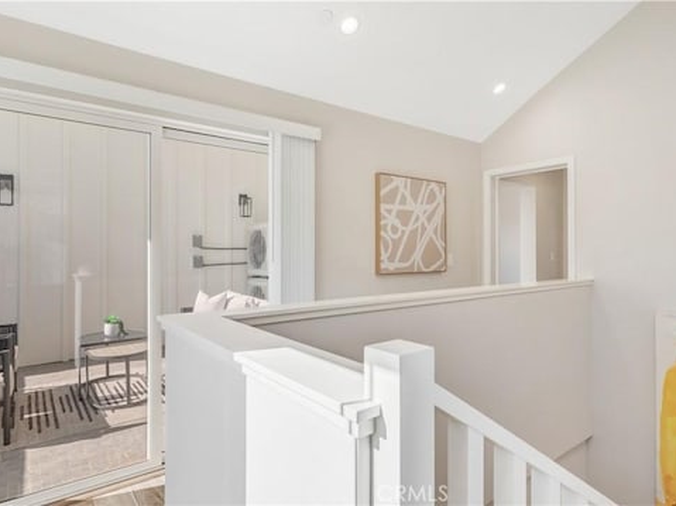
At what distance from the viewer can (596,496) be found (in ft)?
4.03

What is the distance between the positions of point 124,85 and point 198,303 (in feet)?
4.53

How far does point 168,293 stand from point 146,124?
1.05 m

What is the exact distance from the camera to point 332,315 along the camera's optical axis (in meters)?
1.82

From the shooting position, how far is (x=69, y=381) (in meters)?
2.59

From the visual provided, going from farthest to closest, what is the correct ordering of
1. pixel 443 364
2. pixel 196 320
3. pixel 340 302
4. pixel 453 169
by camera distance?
pixel 453 169 > pixel 443 364 > pixel 340 302 > pixel 196 320

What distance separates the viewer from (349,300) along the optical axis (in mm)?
1907

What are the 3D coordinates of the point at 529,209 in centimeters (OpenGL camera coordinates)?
(216, 49, -489)

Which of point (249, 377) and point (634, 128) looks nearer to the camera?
point (249, 377)

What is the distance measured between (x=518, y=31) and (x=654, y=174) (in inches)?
55.3

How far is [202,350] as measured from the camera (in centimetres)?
123

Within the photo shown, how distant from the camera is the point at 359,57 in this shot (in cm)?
301

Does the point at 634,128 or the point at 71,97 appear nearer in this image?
the point at 71,97

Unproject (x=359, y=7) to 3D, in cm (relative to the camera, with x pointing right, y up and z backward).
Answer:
(13, 149, -269)

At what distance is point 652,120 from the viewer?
3.07 m

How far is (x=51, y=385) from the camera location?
8.36 ft

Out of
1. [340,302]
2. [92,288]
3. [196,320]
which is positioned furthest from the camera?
[92,288]

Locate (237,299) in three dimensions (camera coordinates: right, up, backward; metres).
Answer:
(-0.69, -0.32, -3.10)

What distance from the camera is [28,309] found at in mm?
2474

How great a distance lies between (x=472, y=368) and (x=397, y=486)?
1813mm

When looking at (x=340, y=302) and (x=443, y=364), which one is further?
(x=443, y=364)

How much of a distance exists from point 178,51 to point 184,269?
1.32 meters

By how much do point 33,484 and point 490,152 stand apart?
4.19 meters
